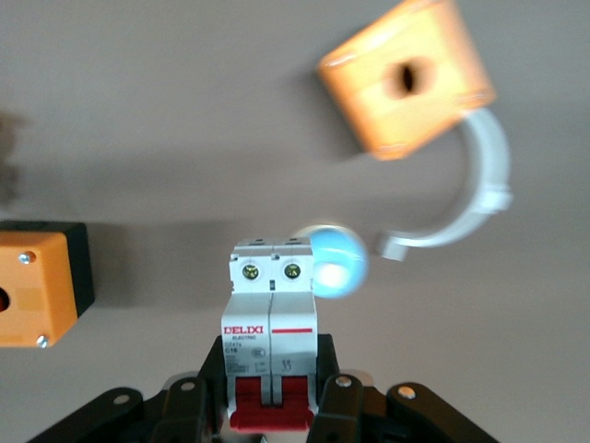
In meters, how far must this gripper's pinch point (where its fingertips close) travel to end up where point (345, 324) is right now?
0.180

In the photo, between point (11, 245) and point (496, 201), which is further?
point (496, 201)

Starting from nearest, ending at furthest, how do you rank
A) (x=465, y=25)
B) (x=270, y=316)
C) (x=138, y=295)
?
1. (x=270, y=316)
2. (x=465, y=25)
3. (x=138, y=295)

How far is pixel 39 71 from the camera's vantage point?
10.24 inches

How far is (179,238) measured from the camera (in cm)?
30.0

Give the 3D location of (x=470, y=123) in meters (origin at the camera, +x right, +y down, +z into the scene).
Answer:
(0.137, -0.079, 0.281)

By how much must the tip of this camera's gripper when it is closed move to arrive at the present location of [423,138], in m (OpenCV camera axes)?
(0.092, -0.114, 0.064)

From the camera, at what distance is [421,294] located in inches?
12.90

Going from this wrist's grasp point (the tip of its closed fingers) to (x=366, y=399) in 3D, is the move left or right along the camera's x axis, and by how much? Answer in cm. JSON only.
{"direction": "right", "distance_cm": 3.3}

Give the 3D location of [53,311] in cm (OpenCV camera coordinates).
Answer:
(-17.3, 6.3, 25.2)

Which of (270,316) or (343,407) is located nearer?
(343,407)

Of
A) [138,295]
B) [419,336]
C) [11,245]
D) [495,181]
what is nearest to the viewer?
[11,245]

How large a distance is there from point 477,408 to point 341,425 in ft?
1.181

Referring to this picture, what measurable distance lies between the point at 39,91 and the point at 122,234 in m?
0.122

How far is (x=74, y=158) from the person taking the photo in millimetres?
279

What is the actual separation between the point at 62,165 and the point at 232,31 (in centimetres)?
16.9

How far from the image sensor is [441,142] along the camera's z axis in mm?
289

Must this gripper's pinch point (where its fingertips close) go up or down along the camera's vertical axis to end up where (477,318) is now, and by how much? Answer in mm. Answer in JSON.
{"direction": "down", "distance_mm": 32}

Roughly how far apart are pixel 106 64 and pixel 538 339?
1.485 ft

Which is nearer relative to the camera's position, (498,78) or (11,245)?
(11,245)

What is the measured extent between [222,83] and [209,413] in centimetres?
22.7

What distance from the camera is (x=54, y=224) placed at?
0.927ft

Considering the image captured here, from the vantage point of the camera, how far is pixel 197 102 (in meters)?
0.272

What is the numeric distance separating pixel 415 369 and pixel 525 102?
259 millimetres

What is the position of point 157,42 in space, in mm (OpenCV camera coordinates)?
(-102, -132, 259)

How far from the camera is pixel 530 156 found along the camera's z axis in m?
0.296

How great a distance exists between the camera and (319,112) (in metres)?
0.278
